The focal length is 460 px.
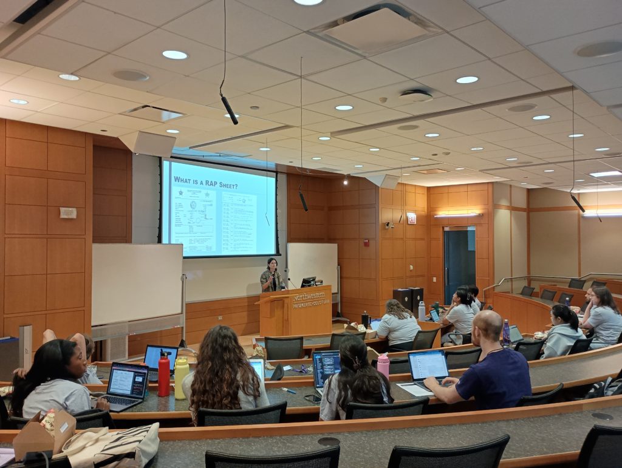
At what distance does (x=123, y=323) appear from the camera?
7215mm

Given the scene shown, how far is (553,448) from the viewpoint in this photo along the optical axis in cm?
217

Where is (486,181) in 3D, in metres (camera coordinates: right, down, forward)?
(4.54, -1.37, 11.95)

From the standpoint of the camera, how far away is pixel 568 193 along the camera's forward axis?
1361 centimetres

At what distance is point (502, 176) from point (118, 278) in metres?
8.73

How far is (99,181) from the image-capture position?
7.99 m

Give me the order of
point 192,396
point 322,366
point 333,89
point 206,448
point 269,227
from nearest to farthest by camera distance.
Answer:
point 206,448, point 192,396, point 322,366, point 333,89, point 269,227

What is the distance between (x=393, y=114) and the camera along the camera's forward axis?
17.9ft

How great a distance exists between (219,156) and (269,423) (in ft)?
23.8

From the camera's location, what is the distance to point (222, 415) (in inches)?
95.3

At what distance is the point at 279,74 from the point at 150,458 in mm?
3193

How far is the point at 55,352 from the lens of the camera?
2.67 m

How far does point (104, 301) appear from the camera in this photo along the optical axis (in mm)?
6977

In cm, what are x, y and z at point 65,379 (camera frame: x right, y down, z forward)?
(-145, 86, 272)

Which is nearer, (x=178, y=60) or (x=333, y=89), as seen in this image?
(x=178, y=60)

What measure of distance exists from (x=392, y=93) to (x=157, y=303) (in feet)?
17.4

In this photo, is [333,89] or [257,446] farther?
[333,89]

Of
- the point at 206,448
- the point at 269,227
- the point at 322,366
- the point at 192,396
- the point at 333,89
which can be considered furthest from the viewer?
the point at 269,227

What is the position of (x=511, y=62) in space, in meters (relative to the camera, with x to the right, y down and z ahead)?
(1.66, -1.42, 3.82)

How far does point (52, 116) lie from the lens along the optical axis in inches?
224

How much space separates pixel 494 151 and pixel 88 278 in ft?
21.9

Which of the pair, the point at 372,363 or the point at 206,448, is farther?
the point at 372,363

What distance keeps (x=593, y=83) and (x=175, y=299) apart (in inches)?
268
